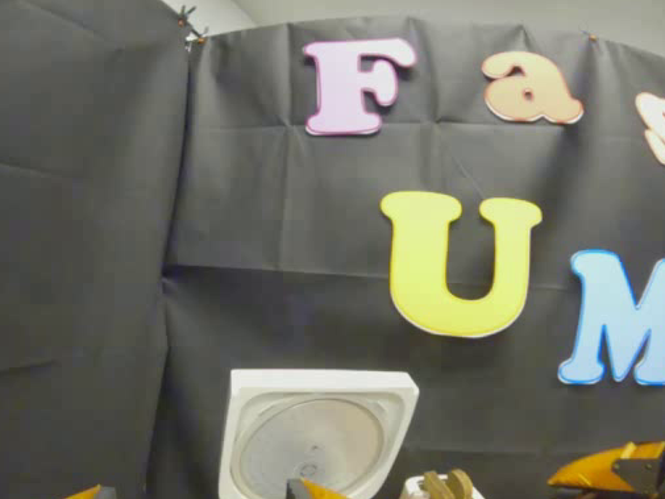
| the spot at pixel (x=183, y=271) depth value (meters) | 1.039 |
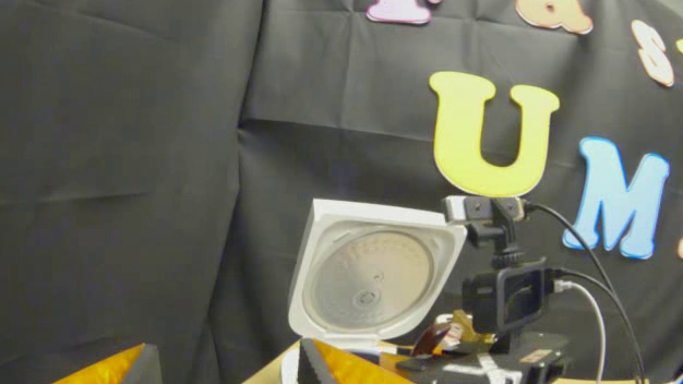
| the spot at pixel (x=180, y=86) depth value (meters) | 0.748 |
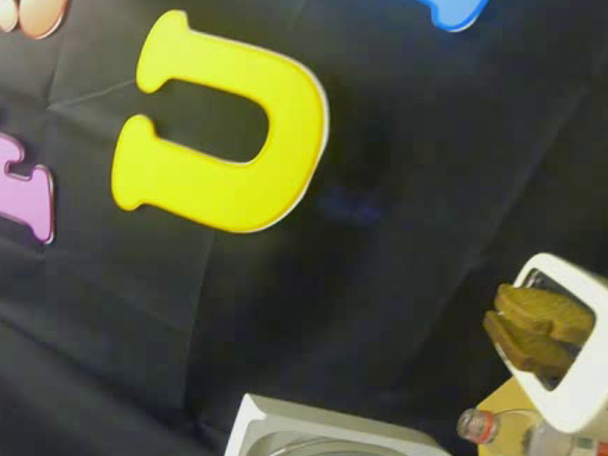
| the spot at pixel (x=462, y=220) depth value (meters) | 0.564 |
